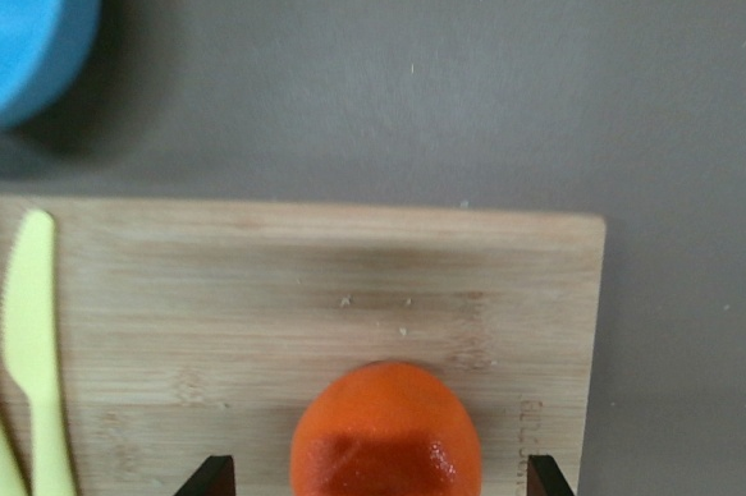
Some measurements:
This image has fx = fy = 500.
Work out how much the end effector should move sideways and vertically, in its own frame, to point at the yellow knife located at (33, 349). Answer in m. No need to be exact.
left 0.15 m, up 0.03 m

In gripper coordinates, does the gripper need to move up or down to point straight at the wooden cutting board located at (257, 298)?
up

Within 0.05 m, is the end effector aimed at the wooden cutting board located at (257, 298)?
nope

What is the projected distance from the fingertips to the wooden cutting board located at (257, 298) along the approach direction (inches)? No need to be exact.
2 in

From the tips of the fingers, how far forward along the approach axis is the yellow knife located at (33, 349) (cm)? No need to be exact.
5 cm

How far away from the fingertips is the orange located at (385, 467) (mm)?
7 mm

